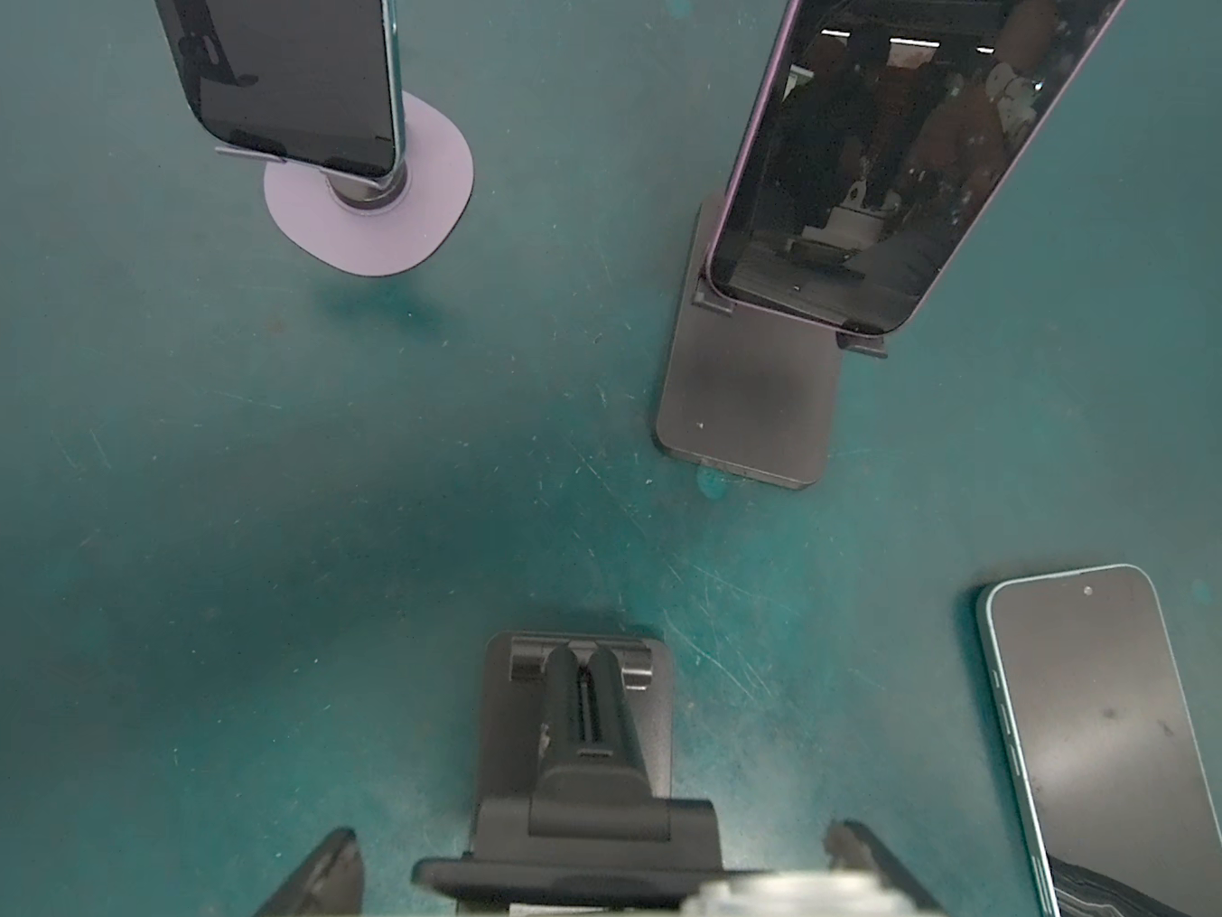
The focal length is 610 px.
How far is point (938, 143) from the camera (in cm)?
16.6
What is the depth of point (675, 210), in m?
0.27
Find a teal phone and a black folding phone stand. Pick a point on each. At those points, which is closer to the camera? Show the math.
Teal phone: pixel (1112, 789), depth ~ 22.9 cm
Black folding phone stand: pixel (577, 733), depth ~ 15.5 cm
Compare the depths: 15.5 < 22.9
Closer to the camera: black folding phone stand
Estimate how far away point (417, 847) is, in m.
0.21
